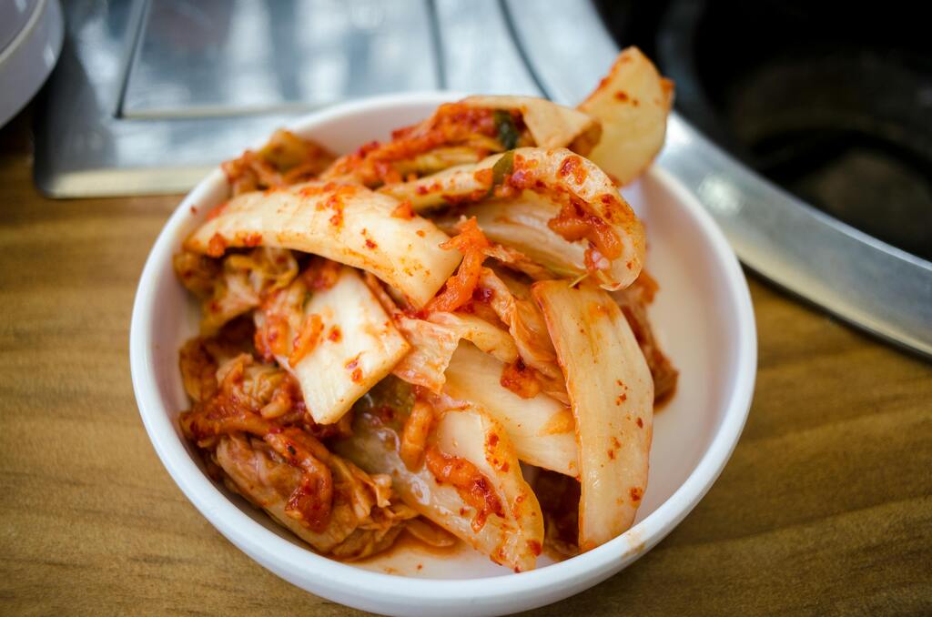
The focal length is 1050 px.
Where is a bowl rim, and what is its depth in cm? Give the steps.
Location: (404, 585)
Endpoints: (139, 409), (735, 440)
Span in pixels = √((735 - 139)² + (440 - 409)²) = 597 px
Actual span ≈ 10.9 cm
Distance = focal length × actual span / span in pixels = 1050 × 10.9 / 597 = 19.2 cm
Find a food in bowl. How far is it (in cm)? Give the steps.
Location: (435, 329)
Endpoints: (207, 467), (663, 136)
Span in pixels = √((663 - 207)² + (467 - 136)²) = 563 px
Actual span ≈ 11.1 cm
Distance = focal length × actual span / span in pixels = 1050 × 11.1 / 563 = 20.7 cm
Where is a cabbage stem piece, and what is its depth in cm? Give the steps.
Location: (336, 233)
Endpoints: (217, 210), (460, 257)
Span in pixels = √((460 - 217)² + (257 - 210)²) = 248 px
Actual span ≈ 4.9 cm
Distance = focal length × actual span / span in pixels = 1050 × 4.9 / 248 = 20.7 cm
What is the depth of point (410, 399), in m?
0.210
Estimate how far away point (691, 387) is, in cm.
23.7
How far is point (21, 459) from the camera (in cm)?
23.0
